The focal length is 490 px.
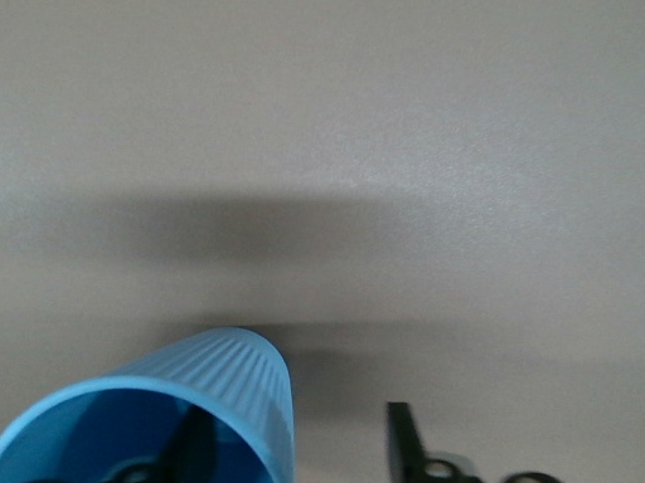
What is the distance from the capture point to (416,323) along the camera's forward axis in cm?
21.9

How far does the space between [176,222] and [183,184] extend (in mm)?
17

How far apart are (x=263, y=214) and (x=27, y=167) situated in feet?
0.362

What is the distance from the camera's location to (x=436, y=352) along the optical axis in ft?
0.722

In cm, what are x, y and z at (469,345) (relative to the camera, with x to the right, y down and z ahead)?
(6.7, 4.7, 21.9)

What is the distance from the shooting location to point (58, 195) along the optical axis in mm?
223

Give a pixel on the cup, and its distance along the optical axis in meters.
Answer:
(179, 385), 0.119 meters

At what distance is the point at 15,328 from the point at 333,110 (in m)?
0.179

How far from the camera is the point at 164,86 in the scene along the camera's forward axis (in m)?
0.218

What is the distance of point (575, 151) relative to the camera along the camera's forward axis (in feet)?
0.692

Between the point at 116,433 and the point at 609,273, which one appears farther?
the point at 609,273

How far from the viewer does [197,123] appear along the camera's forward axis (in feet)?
0.715

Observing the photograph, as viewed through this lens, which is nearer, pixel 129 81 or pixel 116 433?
pixel 116 433

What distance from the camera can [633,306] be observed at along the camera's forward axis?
8.43 inches

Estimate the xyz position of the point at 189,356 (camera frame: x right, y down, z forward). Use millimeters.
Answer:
(-41, 35, 150)

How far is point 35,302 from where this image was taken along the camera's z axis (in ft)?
0.745

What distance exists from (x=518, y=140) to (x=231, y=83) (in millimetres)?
129
